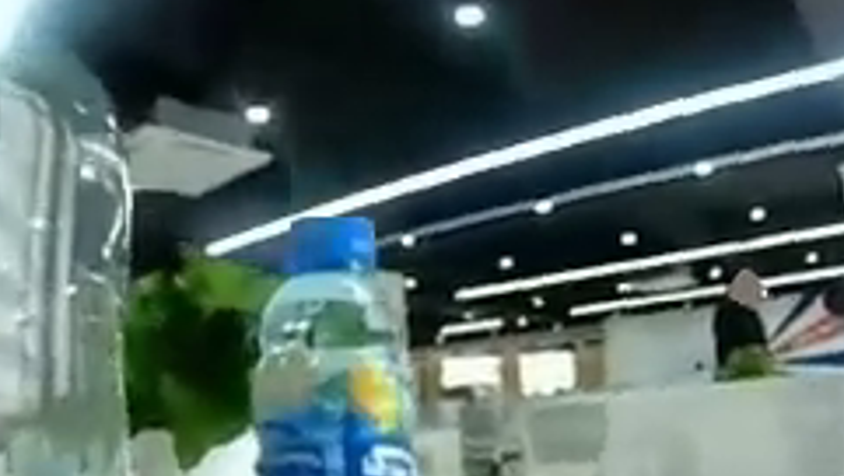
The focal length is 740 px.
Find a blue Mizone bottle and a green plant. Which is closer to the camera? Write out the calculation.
Blue Mizone bottle: at (334, 414), depth ≈ 28.8 cm
Green plant: at (187, 320), depth ≈ 69.0 cm
Compare the depths: 28.8 < 69.0
Closer: blue Mizone bottle
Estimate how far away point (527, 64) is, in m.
3.566
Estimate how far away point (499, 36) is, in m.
3.346
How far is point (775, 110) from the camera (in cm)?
393.8
